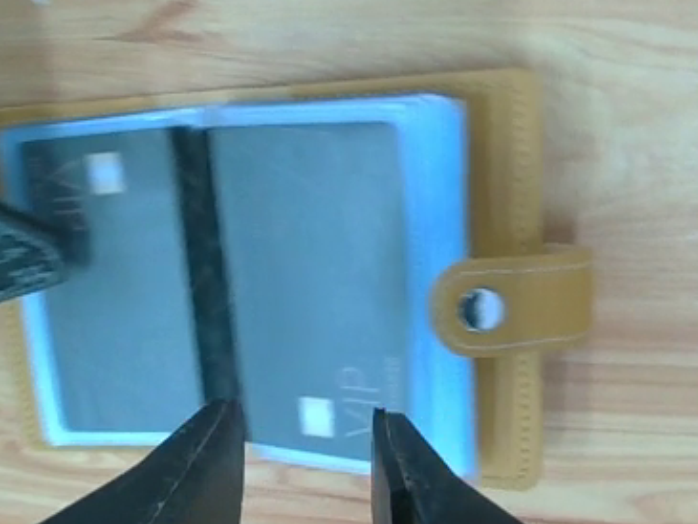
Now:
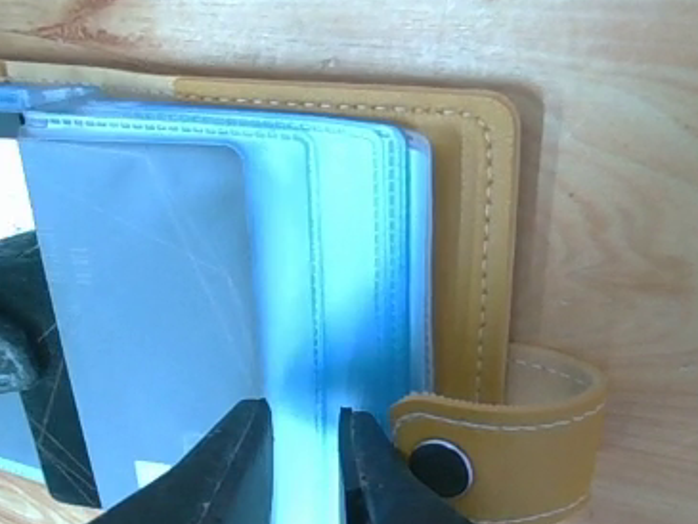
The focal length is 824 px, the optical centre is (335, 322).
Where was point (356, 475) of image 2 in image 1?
on the gripper
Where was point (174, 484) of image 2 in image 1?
on the gripper
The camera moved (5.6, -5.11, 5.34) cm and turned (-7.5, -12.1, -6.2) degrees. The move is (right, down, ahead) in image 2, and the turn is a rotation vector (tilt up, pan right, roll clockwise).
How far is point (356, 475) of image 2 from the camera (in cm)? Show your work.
Same point in image 1: it moves with the camera, so can't triangulate
Estimated depth ≈ 11.0 cm
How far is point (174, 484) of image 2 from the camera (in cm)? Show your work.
Same point in image 1: it moves with the camera, so can't triangulate
Estimated depth ≈ 10.4 cm
